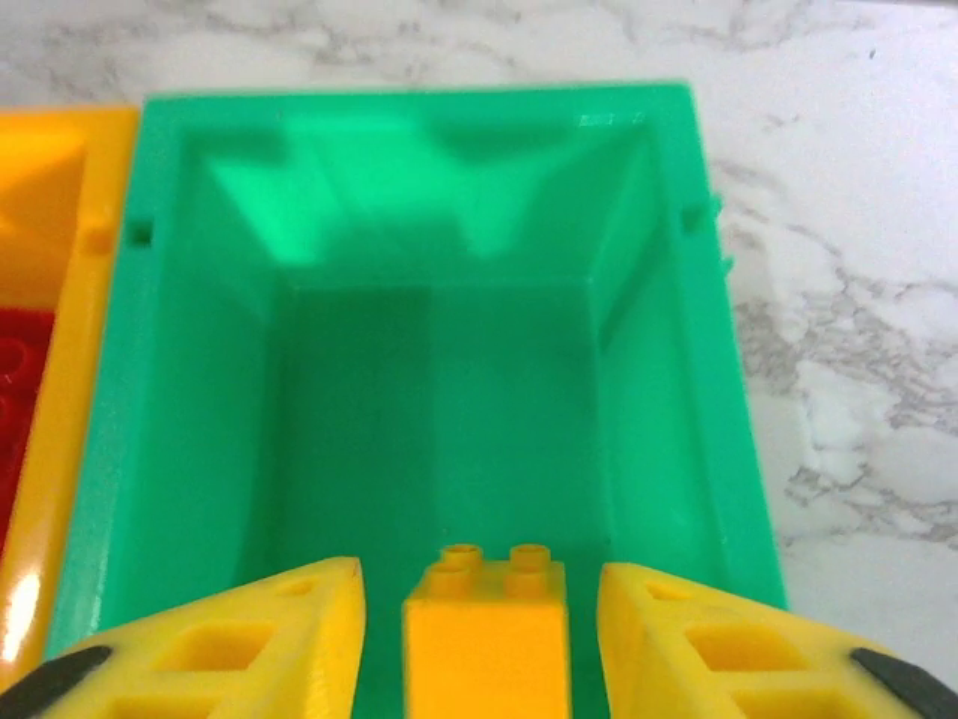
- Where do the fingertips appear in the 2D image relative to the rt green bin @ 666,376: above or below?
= below
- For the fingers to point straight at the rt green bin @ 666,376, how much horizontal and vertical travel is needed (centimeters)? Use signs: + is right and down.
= [+3.8, -1.9]
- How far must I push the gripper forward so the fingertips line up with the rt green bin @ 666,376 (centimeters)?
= 4.0
